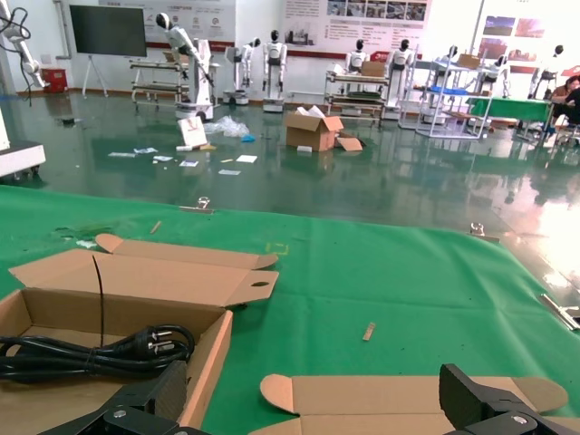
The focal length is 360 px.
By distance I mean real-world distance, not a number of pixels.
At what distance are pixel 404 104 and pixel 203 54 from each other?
2967 mm

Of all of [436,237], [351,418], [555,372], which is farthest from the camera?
[436,237]

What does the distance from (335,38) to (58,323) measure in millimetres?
5828

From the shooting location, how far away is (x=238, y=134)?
4.471 metres

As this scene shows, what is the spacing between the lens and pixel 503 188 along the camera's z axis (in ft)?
10.830

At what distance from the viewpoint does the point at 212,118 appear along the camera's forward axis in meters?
5.005

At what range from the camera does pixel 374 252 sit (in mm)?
634

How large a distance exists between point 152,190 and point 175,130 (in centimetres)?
191.3

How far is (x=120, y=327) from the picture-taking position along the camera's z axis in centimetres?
41.0

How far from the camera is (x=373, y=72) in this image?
5147 mm

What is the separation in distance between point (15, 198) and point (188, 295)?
58.6cm

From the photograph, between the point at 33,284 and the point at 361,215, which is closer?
the point at 33,284

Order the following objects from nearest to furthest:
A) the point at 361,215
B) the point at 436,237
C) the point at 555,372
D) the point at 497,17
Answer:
the point at 555,372 → the point at 436,237 → the point at 361,215 → the point at 497,17

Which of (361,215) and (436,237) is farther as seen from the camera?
(361,215)

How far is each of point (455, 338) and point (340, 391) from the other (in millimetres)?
179

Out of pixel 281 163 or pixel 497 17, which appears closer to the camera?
pixel 281 163

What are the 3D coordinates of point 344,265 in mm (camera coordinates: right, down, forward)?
(88, 75, 592)

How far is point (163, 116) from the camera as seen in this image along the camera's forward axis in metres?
5.157

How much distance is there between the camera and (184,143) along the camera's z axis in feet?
13.246

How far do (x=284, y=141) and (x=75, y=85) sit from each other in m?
4.051

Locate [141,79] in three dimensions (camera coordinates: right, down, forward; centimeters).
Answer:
(-242.4, -227.1, 569.1)

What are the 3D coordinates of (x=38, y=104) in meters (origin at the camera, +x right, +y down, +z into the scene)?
(-3.755, -1.708, 5.200)

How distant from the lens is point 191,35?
541.0cm
